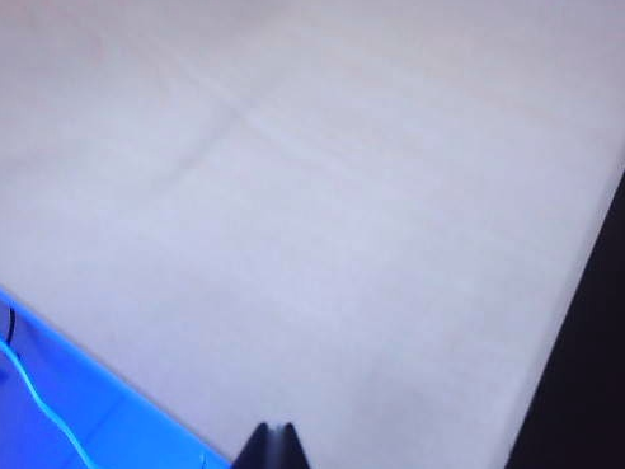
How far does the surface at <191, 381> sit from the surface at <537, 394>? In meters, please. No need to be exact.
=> Roughly 0.10 m.
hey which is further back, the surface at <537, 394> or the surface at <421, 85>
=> The surface at <421, 85>.
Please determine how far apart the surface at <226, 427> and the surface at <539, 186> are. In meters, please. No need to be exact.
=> Roughly 0.13 m.
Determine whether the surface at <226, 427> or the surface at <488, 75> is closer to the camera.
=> The surface at <226, 427>.
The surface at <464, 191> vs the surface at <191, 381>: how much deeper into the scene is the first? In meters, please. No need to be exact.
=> Roughly 0.03 m.
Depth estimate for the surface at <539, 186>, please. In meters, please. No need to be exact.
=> Roughly 0.20 m.
